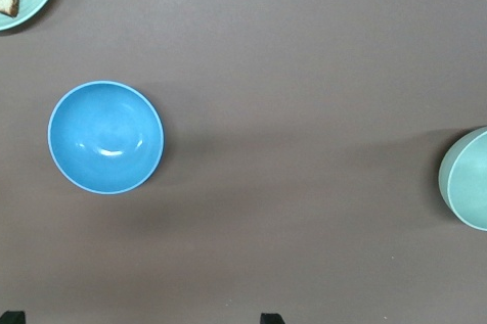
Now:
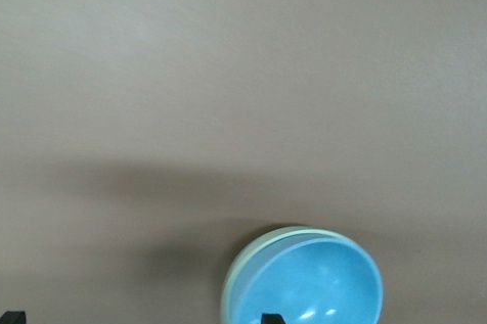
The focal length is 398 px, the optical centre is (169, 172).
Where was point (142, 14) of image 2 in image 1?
[355, 0]
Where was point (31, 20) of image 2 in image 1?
[279, 23]
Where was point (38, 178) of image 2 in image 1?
[293, 129]
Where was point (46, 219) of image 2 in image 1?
[301, 156]
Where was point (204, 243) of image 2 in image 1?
[412, 153]
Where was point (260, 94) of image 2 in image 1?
[445, 36]
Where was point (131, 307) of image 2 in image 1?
[364, 208]
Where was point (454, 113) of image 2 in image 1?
out of view
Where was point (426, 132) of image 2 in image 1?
out of view
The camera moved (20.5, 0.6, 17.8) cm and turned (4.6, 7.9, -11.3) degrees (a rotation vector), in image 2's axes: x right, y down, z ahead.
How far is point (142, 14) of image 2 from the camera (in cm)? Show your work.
Same point in image 1: (355, 0)
Lens distortion: small
Without the rotation = (355, 0) rotated by (-4.6, -7.9, 11.3) degrees = (312, 76)
Shift in x = 312 - 142 = 170 px
Pixels from centre = 312 - 169 = 143 px
Depth = (focal length * move right - pixels from centre * move ahead) / shift = (398 * 20.5 - 143 * 17.8) / 170 = (8159 - 2545.4) / 170 = 5613.6 / 170 = 33.0 cm
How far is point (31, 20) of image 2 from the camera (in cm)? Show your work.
Same point in image 1: (279, 23)
Lens distortion: small
Without the rotation = (279, 23) rotated by (-4.6, -7.9, 11.3) degrees = (242, 80)
Shift in x = 242 - 31 = 211 px
Pixels from centre = 242 - 169 = 73 px
Depth = (focal length * move right - pixels from centre * move ahead) / shift = (398 * 20.5 - 73 * 17.8) / 211 = (8159 - 1299.4) / 211 = 6859.6 / 211 = 32.5 cm
